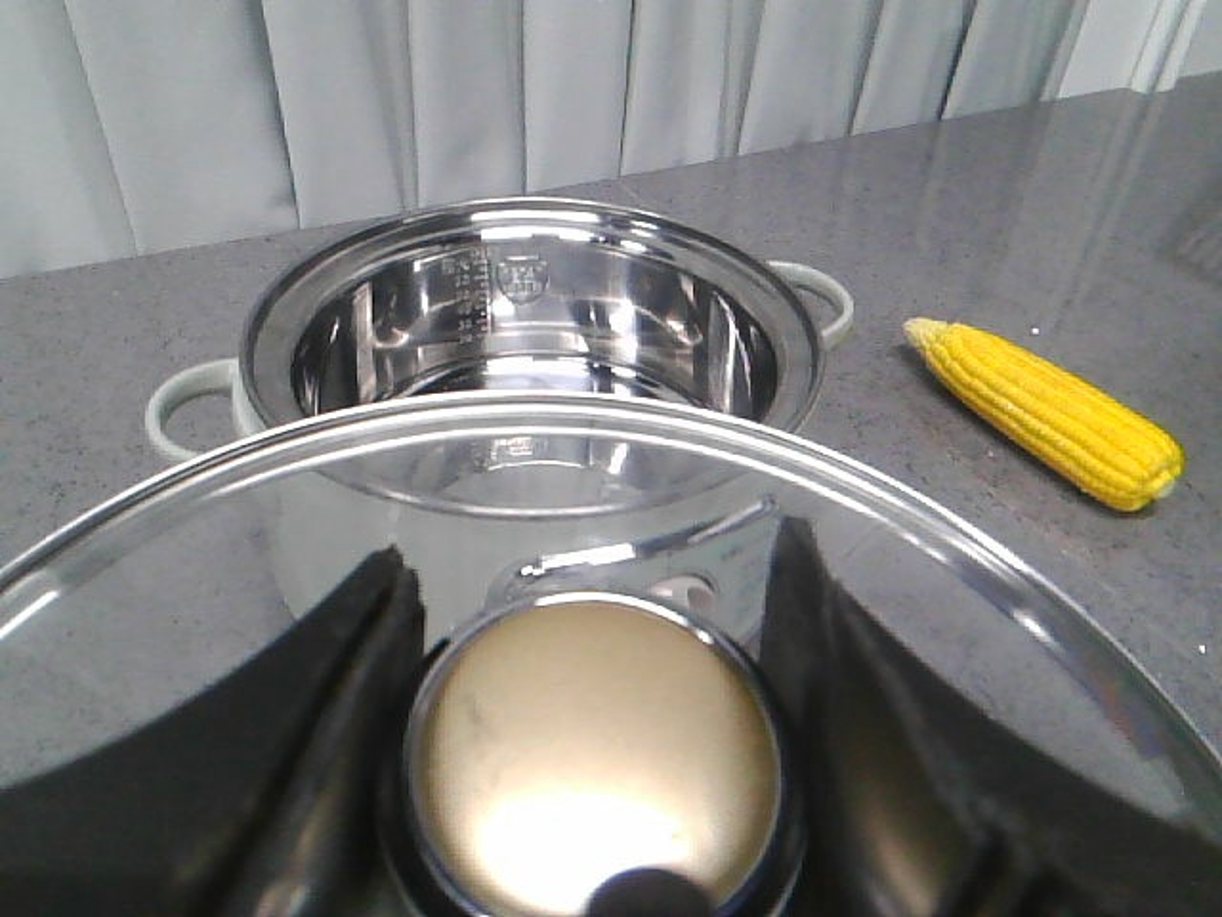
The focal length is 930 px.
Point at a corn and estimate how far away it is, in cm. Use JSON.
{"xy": [1072, 425], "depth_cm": 51.3}
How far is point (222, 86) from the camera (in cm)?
64.1
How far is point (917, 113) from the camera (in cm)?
97.8
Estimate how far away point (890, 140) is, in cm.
94.2
